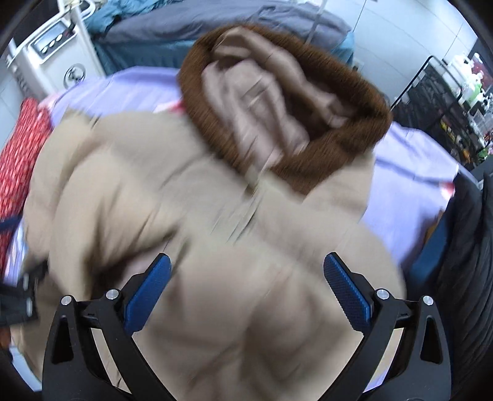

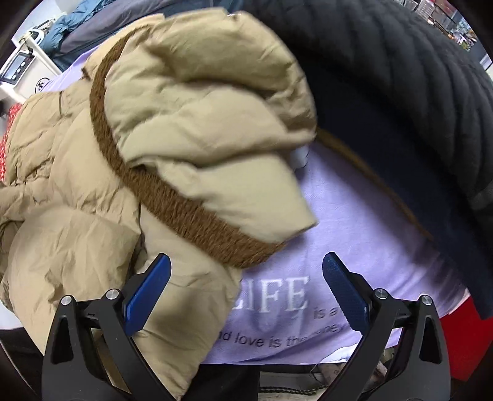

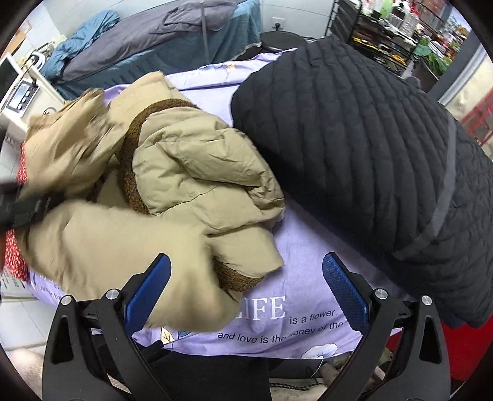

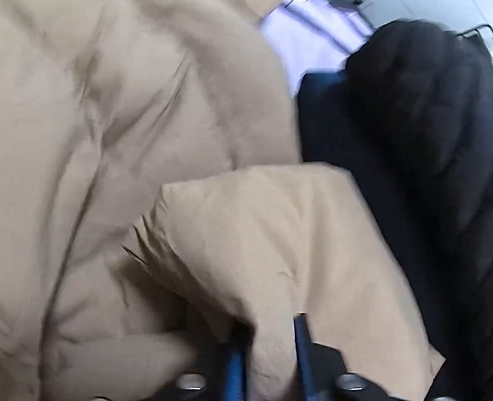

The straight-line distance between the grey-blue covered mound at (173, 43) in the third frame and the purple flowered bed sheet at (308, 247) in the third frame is 37.7 inches.
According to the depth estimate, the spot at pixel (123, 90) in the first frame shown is 11.4 inches from the camera.
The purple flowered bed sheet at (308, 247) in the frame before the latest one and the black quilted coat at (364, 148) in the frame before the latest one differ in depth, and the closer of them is the black quilted coat.
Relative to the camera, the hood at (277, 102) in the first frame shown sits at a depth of 7.4 inches.
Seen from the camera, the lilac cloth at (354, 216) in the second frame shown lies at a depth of 8.0 inches.
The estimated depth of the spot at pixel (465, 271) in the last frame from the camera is 5.4 inches.
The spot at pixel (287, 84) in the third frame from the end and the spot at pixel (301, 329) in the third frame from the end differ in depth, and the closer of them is the spot at pixel (287, 84) in the third frame from the end.
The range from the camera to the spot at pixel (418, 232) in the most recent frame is 6.3 inches.
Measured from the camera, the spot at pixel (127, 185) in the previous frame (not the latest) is 9.7 inches away.
